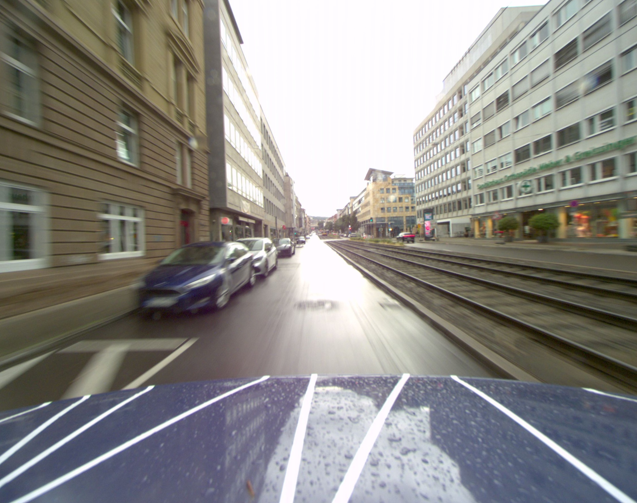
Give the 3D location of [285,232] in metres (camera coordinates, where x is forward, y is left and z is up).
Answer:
(54.39, 6.75, 3.95)

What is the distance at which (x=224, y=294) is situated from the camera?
6076mm

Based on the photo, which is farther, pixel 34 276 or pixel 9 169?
pixel 34 276

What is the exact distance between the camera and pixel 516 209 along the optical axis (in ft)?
87.2

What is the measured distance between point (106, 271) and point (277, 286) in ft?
16.4

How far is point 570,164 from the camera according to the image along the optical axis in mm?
21189

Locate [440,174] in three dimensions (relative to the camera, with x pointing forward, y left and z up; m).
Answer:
(58.40, -26.17, 16.60)

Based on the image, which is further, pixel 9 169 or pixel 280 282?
pixel 280 282

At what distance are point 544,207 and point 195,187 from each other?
27.8 metres

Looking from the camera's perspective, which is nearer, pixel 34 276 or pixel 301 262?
pixel 34 276

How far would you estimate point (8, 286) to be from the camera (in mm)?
5333

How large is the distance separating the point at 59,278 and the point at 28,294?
2.61ft

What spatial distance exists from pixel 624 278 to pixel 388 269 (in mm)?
7352

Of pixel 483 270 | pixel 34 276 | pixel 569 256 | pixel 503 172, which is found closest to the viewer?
pixel 34 276

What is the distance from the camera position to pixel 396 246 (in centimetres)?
2879

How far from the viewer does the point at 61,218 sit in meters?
6.45

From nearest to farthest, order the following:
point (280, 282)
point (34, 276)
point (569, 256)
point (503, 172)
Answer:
point (34, 276)
point (280, 282)
point (569, 256)
point (503, 172)

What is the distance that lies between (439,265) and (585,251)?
10468mm

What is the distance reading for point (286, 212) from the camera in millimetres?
58149

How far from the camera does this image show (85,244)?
7156 millimetres

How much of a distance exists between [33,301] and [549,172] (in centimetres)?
3199

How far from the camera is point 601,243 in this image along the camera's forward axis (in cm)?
1935

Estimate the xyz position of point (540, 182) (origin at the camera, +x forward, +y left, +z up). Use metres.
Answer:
(29.23, -23.77, 7.50)
